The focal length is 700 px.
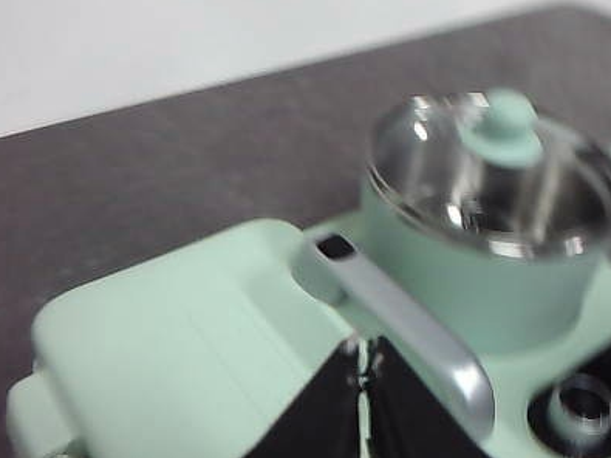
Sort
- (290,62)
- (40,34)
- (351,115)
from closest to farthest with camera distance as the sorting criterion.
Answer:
(40,34)
(351,115)
(290,62)

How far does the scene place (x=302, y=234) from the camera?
17.52 inches

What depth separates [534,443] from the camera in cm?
36.8

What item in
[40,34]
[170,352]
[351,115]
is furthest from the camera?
[351,115]

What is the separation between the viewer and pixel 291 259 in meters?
0.426

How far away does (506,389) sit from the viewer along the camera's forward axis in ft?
1.293

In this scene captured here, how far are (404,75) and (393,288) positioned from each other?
51.2 cm

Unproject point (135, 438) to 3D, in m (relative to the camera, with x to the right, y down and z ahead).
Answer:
(-0.078, 0.096, 0.339)

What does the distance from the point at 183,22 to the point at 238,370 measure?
0.452m

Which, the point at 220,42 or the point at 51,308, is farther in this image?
the point at 220,42

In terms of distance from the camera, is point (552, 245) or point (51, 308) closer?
point (552, 245)

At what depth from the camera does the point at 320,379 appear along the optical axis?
0.104 meters

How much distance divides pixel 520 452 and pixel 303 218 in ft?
0.940

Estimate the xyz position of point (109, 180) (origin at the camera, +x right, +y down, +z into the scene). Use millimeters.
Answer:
(-169, -43, 626)

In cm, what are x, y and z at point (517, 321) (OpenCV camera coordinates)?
(11.9, 5.2, 39.0)

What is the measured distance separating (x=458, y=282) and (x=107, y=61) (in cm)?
45.8

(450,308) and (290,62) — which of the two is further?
(290,62)

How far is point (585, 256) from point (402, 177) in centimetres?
12.2

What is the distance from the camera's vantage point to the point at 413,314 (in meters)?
0.339

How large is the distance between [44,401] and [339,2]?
0.593 m

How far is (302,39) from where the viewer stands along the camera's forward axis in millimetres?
808

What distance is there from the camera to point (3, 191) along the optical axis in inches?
23.99

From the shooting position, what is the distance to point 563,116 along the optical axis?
29.79 inches
